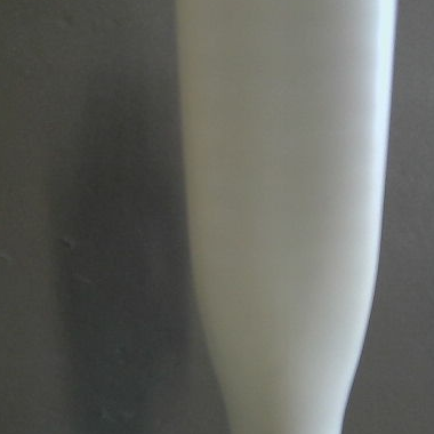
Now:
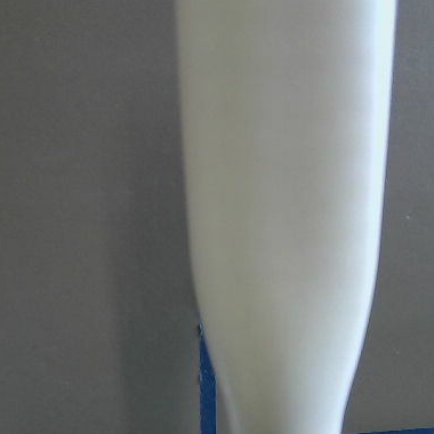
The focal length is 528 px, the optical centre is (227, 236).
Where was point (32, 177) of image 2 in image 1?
[425, 358]
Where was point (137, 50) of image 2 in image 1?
out of view
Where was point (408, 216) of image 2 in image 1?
out of view
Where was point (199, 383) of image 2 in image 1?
out of view
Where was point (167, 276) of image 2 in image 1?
out of view
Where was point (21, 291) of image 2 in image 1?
out of view
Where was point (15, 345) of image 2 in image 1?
out of view
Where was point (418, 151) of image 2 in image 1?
out of view
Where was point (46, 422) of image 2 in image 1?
out of view
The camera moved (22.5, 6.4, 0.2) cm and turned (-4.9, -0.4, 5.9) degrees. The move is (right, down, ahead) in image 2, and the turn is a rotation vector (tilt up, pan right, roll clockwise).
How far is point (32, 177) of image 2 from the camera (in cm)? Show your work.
In image 1: (425, 358)
Lens distortion: small
Corrected for the turn = (425, 358) rotated by (4.9, 0.4, -5.9) degrees = (435, 291)
Shift in x = 435 - 32 = 403 px
Pixels from centre = 435 - 227 = 208 px
Depth = (focal length * move right - pixels from centre * move ahead) / shift = (528 * 22.5 - 208 * 0.2) / 403 = (11880 - 41.6) / 403 = 11838.4 / 403 = 29.4 cm
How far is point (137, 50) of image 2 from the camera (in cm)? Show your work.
In image 1: out of view, so can't triangulate
Depth ~ 28.3 cm
